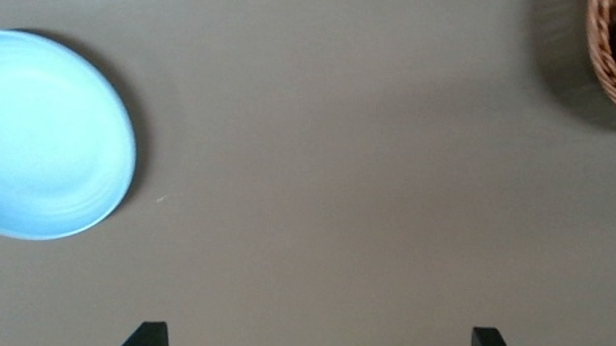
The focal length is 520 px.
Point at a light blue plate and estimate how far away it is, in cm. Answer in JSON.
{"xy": [32, 146], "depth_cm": 48.5}
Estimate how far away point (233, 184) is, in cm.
51.8
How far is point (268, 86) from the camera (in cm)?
48.6
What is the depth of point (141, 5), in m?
0.45
